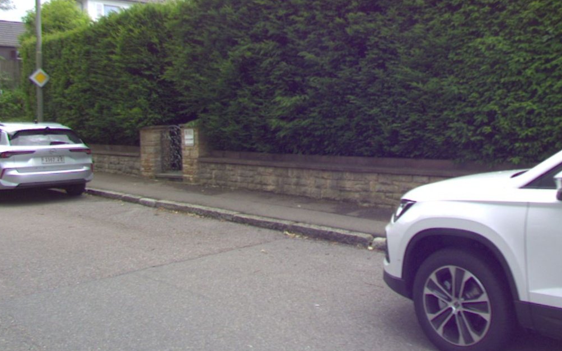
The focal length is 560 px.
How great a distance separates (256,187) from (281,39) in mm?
2614

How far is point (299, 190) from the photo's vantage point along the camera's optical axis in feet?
31.1

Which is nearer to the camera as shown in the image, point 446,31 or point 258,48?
point 446,31

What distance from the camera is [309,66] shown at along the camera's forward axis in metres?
9.13

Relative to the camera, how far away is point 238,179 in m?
10.7

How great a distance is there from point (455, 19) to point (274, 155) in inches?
174

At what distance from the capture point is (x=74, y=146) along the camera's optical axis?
11.3 meters

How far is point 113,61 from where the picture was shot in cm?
1377

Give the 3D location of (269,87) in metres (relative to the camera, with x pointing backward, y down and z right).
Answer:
(-10.09, -1.54, -0.20)

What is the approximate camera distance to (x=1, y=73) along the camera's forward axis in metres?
35.8

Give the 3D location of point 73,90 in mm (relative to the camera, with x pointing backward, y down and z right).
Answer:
(-15587, -2224, -5469)

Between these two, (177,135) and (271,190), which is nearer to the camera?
(271,190)

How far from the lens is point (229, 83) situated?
423 inches

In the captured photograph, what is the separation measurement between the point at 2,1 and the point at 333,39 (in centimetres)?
3549

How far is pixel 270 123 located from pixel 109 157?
636 centimetres

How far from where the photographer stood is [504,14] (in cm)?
643

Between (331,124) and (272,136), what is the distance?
1686 mm

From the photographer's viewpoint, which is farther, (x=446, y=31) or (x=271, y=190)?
(x=271, y=190)

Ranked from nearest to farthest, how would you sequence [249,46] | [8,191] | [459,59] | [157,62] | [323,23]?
[459,59], [323,23], [249,46], [8,191], [157,62]

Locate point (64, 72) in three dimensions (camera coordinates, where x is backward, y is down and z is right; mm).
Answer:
(-16232, -2812, -5966)

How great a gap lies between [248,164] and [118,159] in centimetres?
516

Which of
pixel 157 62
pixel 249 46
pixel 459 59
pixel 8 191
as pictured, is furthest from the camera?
pixel 157 62

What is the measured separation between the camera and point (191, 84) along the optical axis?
38.3 feet
